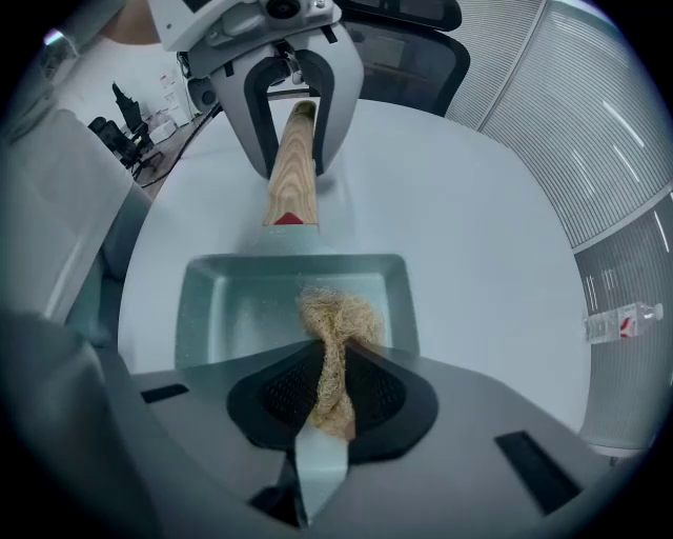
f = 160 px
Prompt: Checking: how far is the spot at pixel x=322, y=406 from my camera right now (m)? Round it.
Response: 0.09 meters

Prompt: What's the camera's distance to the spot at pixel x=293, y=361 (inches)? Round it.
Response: 3 inches

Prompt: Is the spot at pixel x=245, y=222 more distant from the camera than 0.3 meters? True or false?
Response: false

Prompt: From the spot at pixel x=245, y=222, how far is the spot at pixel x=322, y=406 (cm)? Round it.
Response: 17 centimeters

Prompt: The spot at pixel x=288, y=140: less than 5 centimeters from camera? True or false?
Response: false

